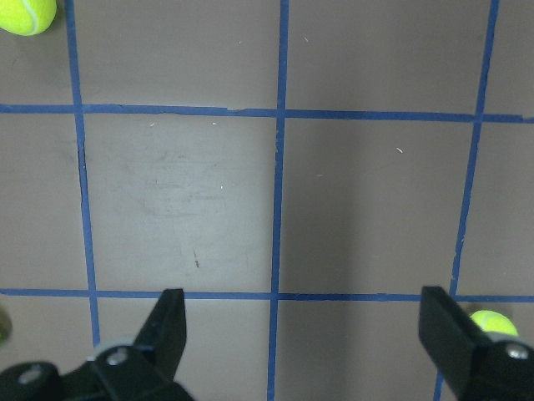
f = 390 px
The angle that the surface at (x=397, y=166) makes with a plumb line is 90 degrees.
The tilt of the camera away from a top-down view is 14 degrees.
